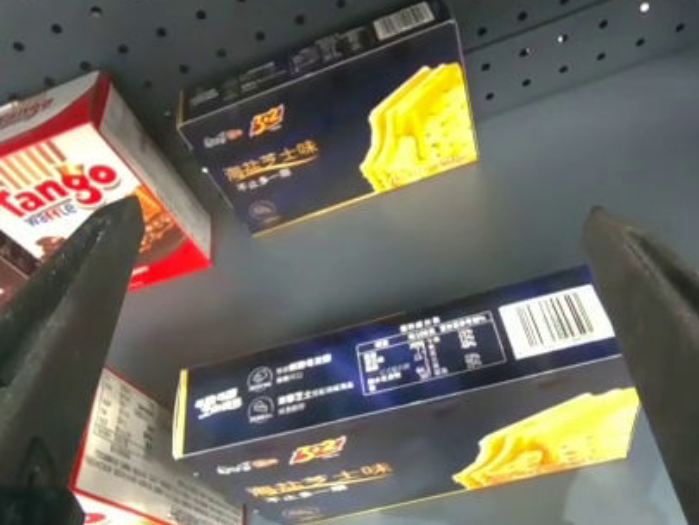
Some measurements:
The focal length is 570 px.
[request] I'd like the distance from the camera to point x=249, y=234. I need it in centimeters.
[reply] ~40.0 cm
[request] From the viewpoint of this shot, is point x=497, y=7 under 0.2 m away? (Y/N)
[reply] N
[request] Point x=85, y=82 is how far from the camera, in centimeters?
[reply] ~30.7 cm
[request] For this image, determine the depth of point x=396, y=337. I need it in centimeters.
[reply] ~19.9 cm
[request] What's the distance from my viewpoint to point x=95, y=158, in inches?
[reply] ~11.9 in
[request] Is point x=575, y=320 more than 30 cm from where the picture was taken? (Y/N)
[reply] N
